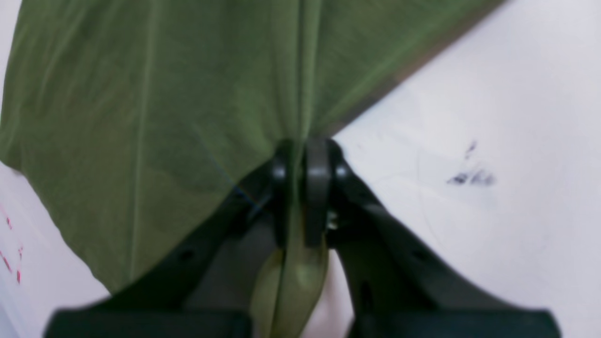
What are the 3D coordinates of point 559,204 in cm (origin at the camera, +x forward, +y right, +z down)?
(9.4, 9.5, 1.2)

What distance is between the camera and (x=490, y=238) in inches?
4.04

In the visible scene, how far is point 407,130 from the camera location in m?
0.11

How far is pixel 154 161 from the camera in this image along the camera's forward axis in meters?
0.15

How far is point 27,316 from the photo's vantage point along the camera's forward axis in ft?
0.80

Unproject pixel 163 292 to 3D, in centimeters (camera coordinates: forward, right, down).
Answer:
(5.1, -2.8, 2.4)

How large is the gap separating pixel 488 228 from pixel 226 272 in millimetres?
101

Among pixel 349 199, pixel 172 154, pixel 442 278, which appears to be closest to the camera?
pixel 442 278

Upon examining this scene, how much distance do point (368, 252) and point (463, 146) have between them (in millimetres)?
63

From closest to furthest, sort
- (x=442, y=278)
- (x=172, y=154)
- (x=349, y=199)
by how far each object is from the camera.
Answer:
1. (x=442, y=278)
2. (x=349, y=199)
3. (x=172, y=154)

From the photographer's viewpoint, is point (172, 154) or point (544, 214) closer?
point (544, 214)

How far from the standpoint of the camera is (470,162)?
10.2cm

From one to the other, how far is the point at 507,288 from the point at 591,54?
0.09 m

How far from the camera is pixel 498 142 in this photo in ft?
0.32

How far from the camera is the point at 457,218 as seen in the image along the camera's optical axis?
0.348ft

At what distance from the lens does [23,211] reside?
211mm

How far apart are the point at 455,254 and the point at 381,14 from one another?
0.10 m

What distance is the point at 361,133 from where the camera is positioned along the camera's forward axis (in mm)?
114

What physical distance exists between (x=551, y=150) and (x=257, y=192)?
0.11 metres

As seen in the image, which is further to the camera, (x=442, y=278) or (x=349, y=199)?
(x=349, y=199)

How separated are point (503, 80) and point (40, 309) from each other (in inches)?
15.02

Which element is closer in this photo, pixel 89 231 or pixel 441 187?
pixel 441 187

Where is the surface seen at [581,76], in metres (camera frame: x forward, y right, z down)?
(0.086, 0.096, -0.033)
